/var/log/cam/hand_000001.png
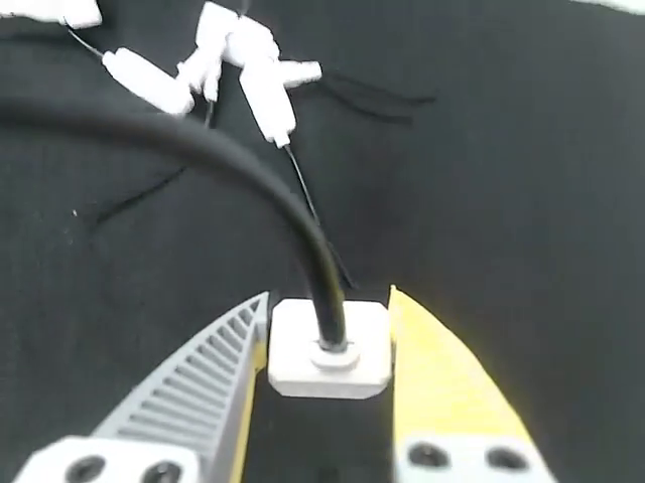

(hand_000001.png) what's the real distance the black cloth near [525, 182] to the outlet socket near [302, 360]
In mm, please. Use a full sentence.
The distance from the black cloth near [525, 182] to the outlet socket near [302, 360] is 410 mm.
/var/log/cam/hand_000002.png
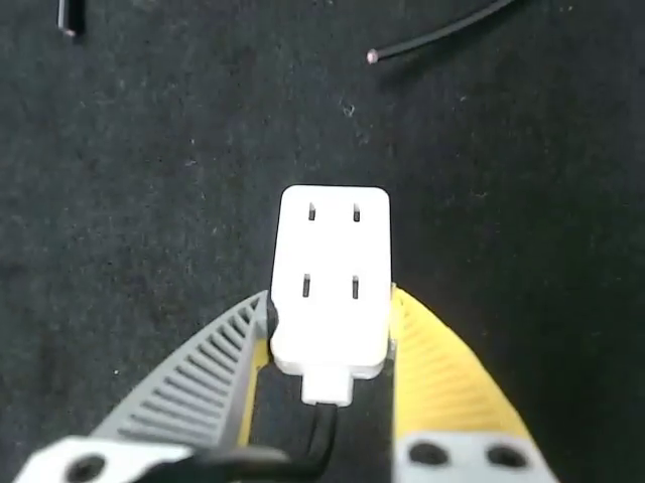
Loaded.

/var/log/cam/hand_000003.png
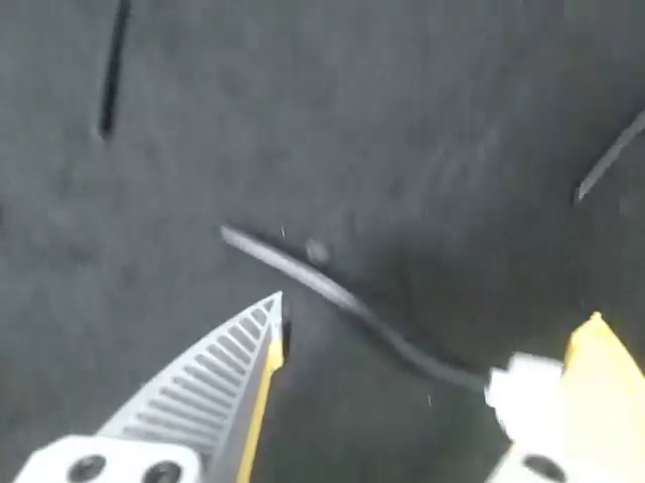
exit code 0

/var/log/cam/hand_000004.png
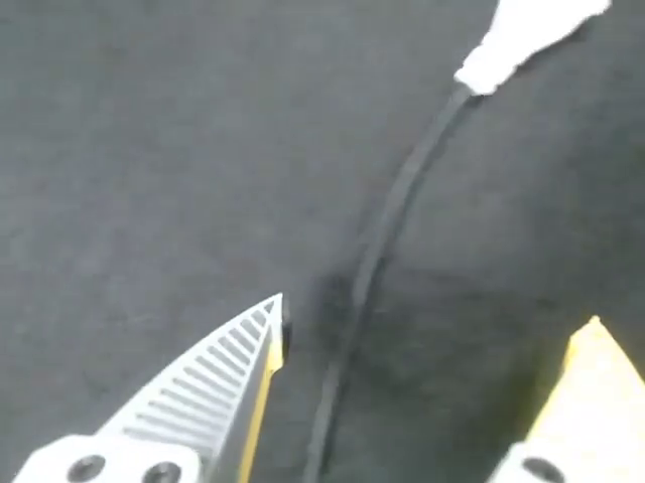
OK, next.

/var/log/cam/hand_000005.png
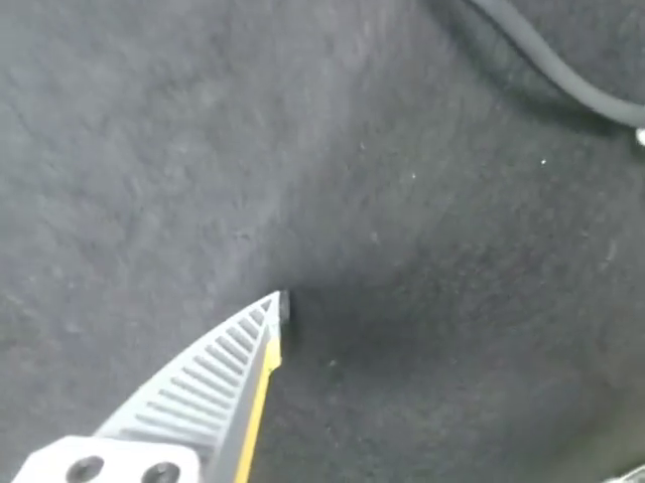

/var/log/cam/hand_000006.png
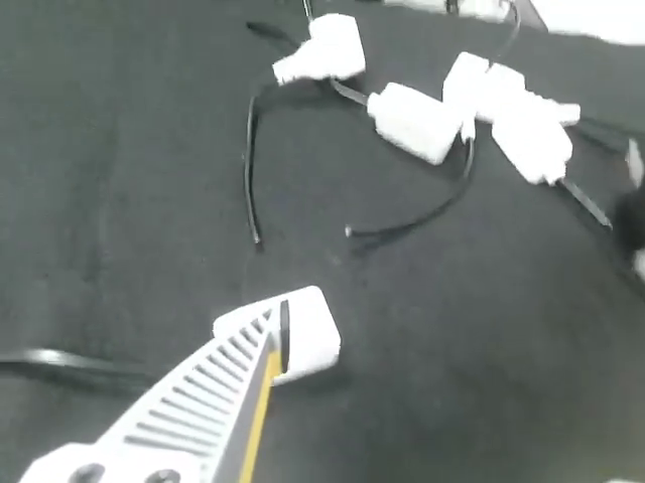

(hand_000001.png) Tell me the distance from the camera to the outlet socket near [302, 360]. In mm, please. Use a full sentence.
Relative to the camera, the outlet socket near [302, 360] sits at a depth of 111 mm.
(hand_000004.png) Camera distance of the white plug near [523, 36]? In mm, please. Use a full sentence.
As far as I can tell, the white plug near [523, 36] is 123 mm from the camera.
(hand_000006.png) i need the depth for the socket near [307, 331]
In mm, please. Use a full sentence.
The camera is separated from the socket near [307, 331] by 197 mm.
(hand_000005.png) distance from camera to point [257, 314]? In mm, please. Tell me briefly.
The range from the camera to point [257, 314] is 115 mm.
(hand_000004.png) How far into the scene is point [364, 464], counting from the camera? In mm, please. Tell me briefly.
Looking through the camera, point [364, 464] is about 136 mm away.
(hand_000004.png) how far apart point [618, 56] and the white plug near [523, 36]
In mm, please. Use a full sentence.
The 3D distance between point [618, 56] and the white plug near [523, 36] comes to 26 mm.
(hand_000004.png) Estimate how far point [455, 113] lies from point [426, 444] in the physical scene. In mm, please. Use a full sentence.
The segment joining point [426, 444] and point [455, 113] has a length of 95 mm.
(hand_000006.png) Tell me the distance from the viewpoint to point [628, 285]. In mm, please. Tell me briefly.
Point [628, 285] has a depth from the camera of 264 mm.
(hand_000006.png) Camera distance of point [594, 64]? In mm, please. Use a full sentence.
From where the picture was taken, point [594, 64] is about 395 mm away.
